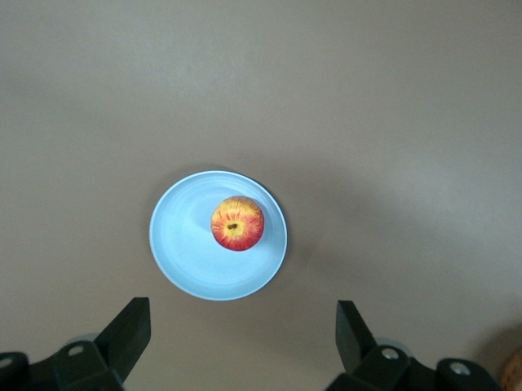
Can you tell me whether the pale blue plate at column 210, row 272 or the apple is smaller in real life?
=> the apple
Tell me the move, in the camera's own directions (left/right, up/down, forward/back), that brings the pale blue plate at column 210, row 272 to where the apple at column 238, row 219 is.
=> 4.9cm to the right, 8.7cm up, 7.5cm back
